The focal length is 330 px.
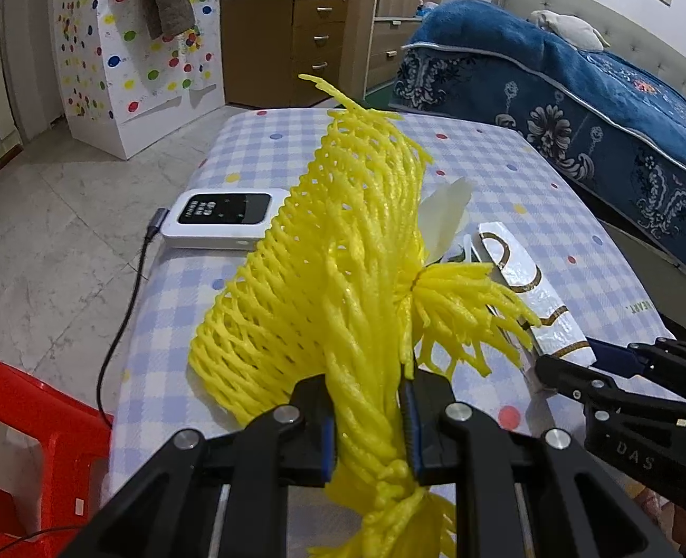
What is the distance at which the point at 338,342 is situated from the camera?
0.088 m

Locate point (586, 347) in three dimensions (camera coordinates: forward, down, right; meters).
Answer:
(0.153, 0.043, 0.146)

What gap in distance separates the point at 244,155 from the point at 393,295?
0.276m

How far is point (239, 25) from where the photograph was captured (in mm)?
1074

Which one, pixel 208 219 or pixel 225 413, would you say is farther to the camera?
pixel 208 219

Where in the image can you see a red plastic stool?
(12, 435)

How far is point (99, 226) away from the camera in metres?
0.851

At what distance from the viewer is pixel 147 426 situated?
0.461ft

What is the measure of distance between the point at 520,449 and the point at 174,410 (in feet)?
0.531

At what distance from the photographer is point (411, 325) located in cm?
11.3

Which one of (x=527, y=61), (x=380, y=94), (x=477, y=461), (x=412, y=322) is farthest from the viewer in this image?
(x=380, y=94)

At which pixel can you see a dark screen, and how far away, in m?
(224, 219), 0.219 m

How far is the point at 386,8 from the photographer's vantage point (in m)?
1.198

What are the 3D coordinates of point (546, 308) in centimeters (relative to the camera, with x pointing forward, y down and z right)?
(17.4, 1.9, 12.7)

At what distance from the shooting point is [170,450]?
62mm

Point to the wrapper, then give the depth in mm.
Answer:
(530, 288), 182 mm

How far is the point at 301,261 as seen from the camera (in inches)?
5.19

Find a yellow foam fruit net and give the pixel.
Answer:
(340, 256)

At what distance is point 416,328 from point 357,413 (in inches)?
1.71

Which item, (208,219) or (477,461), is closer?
(477,461)

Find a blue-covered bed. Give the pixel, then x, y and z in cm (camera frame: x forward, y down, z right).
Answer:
[609,103], at (36.1, -30.9, 45.7)

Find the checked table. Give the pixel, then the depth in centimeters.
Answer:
(287, 140), 33.4 centimeters

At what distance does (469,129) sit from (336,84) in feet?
4.378
